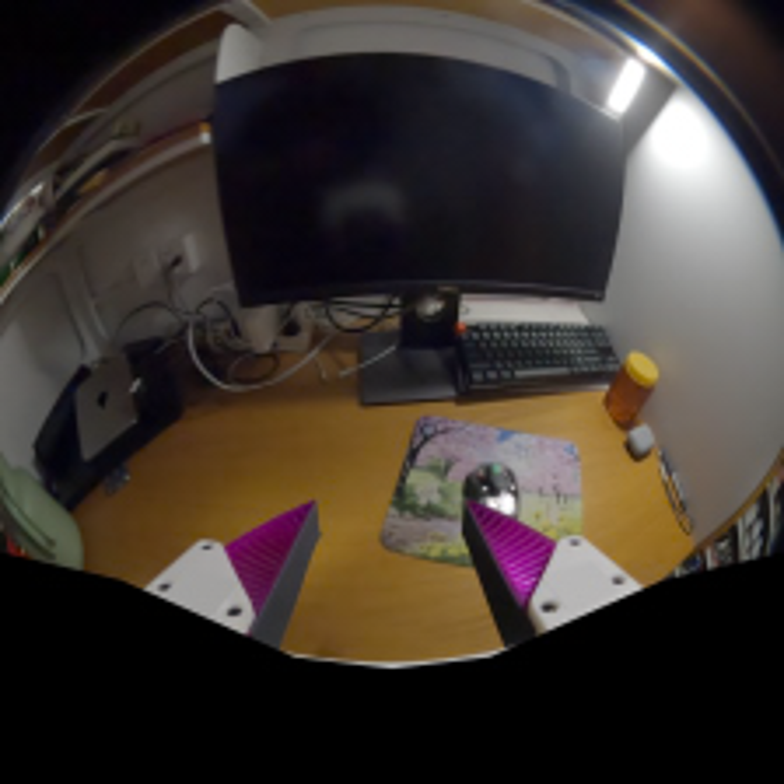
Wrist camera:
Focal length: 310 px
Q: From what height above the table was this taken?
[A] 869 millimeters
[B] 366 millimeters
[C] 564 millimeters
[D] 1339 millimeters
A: B
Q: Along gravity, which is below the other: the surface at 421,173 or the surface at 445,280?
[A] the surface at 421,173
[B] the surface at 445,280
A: B
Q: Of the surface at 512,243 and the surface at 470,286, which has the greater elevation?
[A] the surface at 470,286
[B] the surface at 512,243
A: B
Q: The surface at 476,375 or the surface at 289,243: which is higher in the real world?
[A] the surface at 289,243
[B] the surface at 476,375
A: A
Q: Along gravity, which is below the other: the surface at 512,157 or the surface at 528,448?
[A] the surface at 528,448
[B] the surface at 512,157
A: A
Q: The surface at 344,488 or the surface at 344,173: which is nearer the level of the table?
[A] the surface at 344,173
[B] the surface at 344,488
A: B
